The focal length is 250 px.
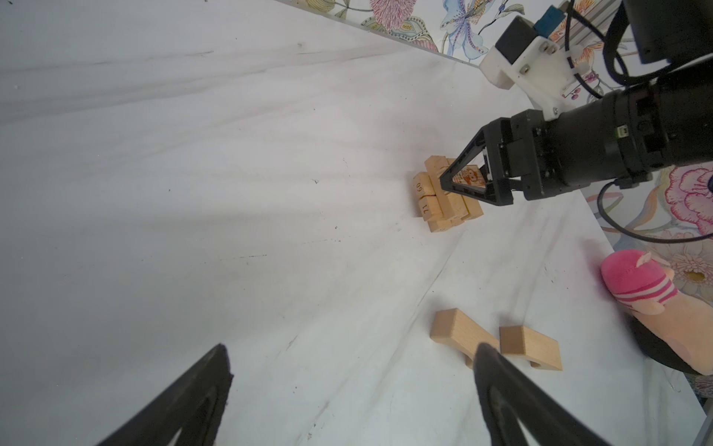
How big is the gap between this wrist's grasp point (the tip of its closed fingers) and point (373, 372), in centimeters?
15.1

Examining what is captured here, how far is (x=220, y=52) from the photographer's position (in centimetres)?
28.5

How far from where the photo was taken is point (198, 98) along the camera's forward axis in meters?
0.252

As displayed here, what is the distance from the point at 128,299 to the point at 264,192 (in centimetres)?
12.4

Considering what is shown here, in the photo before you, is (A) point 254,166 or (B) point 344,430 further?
(A) point 254,166

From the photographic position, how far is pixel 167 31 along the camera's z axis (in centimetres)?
26.7

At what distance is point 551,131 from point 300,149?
0.765 feet

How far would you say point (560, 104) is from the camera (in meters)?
0.214

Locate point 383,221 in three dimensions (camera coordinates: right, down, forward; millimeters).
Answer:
(35, 6, 291)

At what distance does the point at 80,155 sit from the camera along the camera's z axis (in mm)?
192

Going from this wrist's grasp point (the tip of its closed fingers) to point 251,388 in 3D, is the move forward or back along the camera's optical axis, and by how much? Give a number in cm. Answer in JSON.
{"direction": "forward", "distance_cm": 8.8}

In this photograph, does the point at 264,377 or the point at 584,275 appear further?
the point at 584,275

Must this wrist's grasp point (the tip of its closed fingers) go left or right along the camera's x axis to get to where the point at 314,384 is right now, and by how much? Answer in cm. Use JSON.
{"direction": "left", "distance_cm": 3.0}

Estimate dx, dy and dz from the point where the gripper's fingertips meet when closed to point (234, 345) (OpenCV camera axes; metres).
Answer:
(-0.088, 0.039, 0.093)

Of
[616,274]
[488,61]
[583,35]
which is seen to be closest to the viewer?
[488,61]

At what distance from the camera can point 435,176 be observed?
0.981 ft

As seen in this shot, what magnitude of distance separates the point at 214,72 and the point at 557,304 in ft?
1.748

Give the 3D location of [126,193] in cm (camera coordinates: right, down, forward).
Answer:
(-17.7, -1.6, 19.5)

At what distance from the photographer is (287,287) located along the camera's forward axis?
0.718ft

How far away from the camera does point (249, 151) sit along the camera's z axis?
253 mm

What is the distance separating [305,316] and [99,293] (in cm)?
14.1

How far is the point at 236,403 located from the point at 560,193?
0.963 feet

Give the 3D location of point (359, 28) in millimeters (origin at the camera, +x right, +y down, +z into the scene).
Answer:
(11, -301, 429)

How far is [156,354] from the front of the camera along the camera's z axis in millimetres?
168

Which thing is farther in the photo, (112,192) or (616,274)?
(616,274)

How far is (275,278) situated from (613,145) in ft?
0.876

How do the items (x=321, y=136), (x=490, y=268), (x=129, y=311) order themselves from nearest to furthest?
1. (x=129, y=311)
2. (x=321, y=136)
3. (x=490, y=268)
